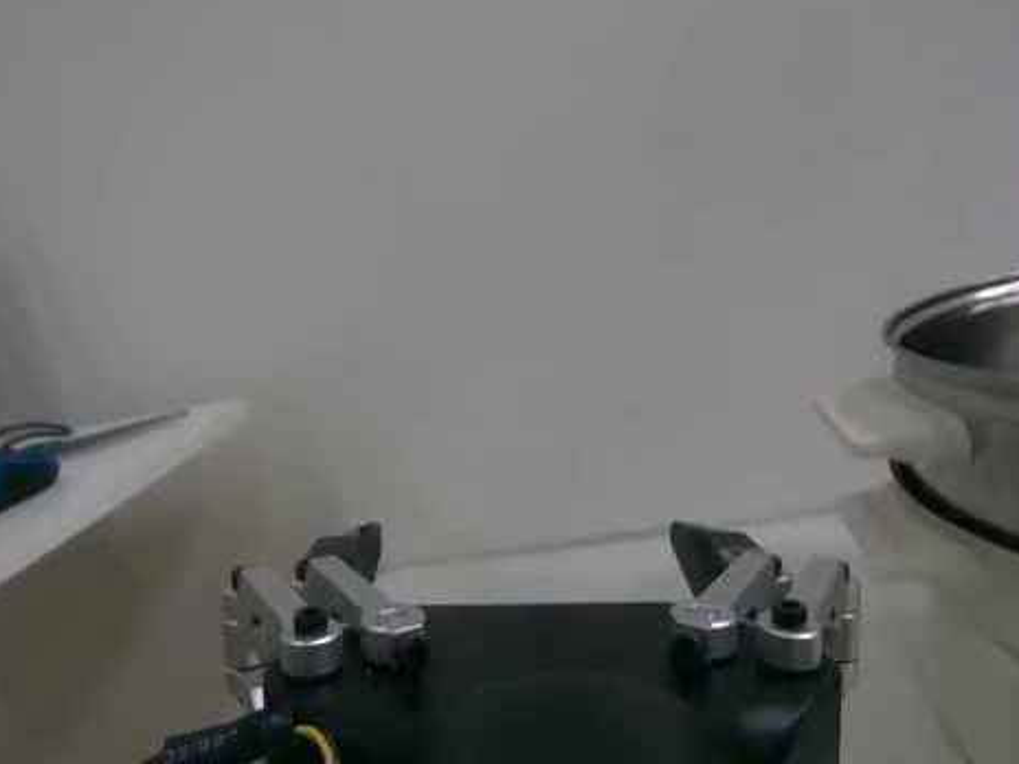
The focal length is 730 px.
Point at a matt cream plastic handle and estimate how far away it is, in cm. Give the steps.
Location: (886, 422)
Opposite edges: (826, 420), (960, 420)
Size in the image = 960 - 826 = 134 px
Physical size ≈ 5.7 cm
Distance from the camera = focal length × physical size / size in the image = 730 × 5.7 / 134 = 31.1 cm
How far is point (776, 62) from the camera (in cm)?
60.6
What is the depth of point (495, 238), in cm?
67.3
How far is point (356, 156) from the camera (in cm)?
67.9
